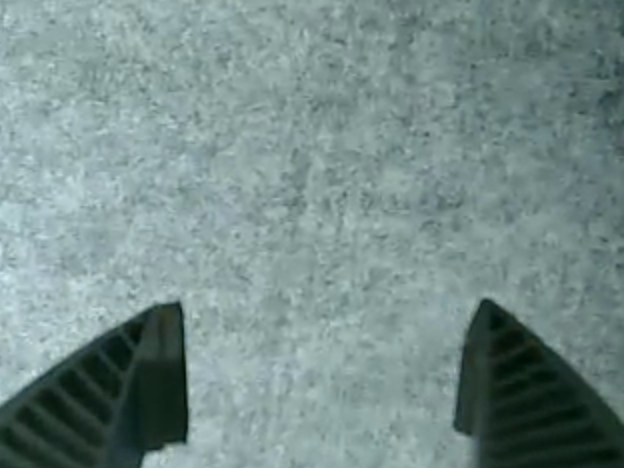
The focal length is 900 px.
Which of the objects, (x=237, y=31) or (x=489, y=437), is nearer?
(x=489, y=437)

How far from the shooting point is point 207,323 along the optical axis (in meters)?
0.27

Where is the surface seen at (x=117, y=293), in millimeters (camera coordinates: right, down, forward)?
(-58, 18, 268)

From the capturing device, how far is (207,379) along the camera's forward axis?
271 millimetres

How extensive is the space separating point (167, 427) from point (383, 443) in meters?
0.16

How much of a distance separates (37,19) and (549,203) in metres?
0.16

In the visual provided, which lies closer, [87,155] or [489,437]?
[489,437]

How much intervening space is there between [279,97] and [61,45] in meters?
0.07

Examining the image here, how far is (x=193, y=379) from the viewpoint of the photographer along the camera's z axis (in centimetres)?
27.1

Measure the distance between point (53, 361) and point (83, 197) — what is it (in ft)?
0.17

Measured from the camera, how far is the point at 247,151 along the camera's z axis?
0.26m

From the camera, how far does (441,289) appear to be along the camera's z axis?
266mm

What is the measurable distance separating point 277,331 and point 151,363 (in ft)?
0.49

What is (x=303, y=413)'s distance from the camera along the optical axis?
272 mm

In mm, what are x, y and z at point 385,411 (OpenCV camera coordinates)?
(21, 52, 271)

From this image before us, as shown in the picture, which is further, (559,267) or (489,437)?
(559,267)

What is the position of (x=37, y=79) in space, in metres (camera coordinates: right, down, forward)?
(-0.081, -0.046, 0.260)

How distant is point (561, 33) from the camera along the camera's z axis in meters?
0.26

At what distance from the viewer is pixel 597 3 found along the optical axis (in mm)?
255

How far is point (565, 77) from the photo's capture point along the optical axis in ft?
0.85

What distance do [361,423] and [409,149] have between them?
8.2 cm
